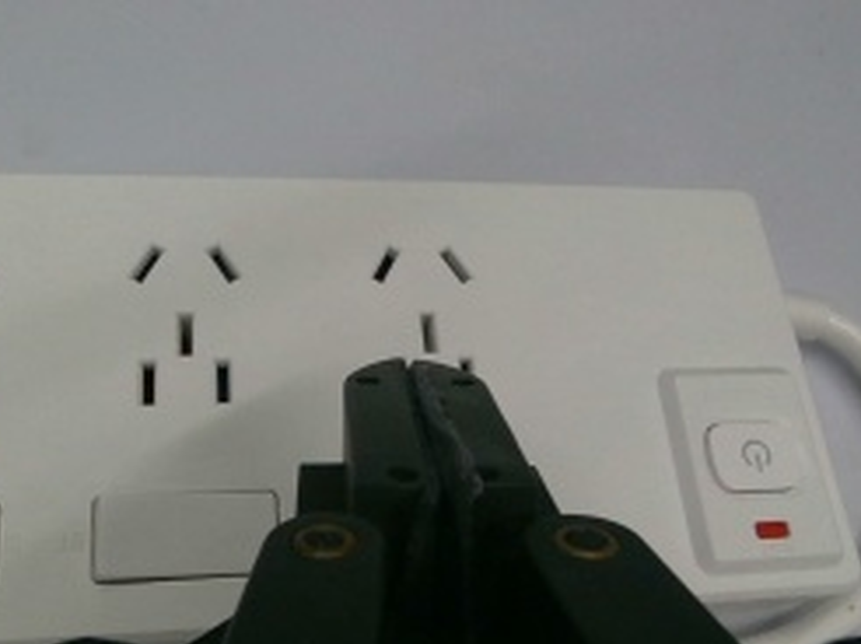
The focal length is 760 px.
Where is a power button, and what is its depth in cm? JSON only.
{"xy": [750, 446], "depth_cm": 13.8}
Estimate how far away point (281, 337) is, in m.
0.134
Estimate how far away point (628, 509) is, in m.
0.131
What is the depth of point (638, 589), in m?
0.066
